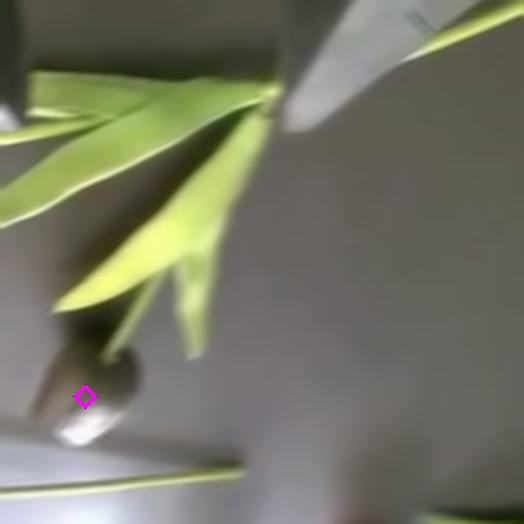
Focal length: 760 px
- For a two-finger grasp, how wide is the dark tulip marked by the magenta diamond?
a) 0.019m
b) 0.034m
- b
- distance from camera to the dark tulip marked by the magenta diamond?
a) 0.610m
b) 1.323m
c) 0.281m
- c
